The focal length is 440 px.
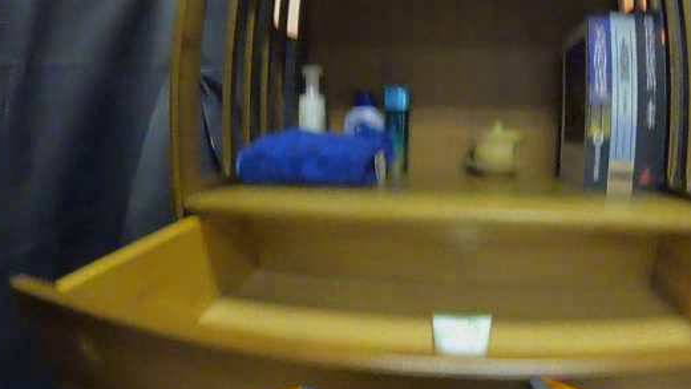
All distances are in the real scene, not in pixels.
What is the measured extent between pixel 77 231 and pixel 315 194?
71.2 cm

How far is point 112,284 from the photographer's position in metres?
0.291

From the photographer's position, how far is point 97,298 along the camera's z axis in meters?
0.271

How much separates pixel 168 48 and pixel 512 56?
973 mm

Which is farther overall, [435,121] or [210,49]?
[210,49]

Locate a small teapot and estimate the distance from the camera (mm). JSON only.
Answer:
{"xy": [494, 148], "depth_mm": 600}

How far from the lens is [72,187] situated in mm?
845

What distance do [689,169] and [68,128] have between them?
3.673 feet

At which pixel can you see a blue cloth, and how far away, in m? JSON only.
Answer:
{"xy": [310, 158], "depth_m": 0.518}

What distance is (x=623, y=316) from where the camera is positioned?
0.349 meters

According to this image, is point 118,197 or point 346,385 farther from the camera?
point 118,197

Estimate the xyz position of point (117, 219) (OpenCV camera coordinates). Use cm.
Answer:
(-58.8, 6.3, 100.3)

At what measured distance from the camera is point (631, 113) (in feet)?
1.463

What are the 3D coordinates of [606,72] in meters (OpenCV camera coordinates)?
(0.313, -0.181, 0.448)

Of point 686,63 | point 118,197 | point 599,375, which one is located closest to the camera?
point 599,375

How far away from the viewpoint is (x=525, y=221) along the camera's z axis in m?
0.347

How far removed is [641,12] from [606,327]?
45.1 cm

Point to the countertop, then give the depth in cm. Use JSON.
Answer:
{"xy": [453, 207], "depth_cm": 39.1}

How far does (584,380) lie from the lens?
12.5 centimetres

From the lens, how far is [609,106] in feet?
1.490
